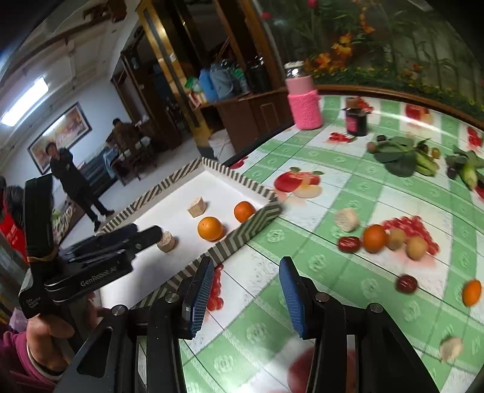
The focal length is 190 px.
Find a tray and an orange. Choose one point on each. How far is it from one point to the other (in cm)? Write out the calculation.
Tray: pixel (222, 187), depth ≈ 34.4 cm
Orange: pixel (210, 229), depth ≈ 24.4 cm
Gap in the image plane ≈ 7.1 cm
Depth gap = 34.4 - 24.4 = 10.0 cm
Straight-line distance = √(gap in the image plane² + depth gap²) = √(7.1² + 10.0²) = 12.3 cm
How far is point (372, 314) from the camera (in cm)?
5.7
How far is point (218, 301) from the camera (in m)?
0.197
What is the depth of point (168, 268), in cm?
24.4
